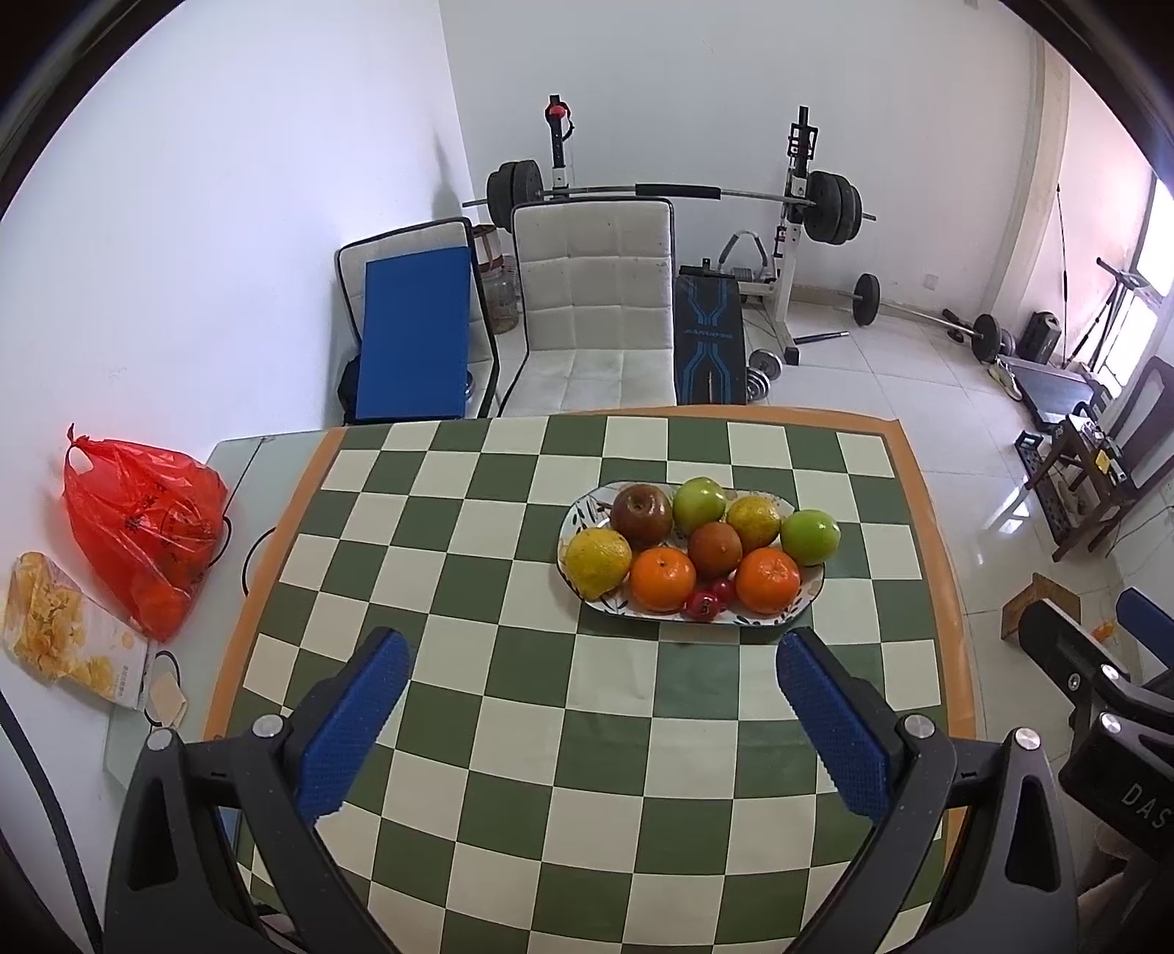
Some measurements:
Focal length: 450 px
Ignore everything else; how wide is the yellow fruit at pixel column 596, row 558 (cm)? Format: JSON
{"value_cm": 6}
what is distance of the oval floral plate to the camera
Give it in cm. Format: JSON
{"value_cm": 48}
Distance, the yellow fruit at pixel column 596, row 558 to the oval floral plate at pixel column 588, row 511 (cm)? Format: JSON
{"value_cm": 9}
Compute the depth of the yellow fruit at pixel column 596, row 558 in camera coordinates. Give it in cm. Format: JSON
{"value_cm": 40}
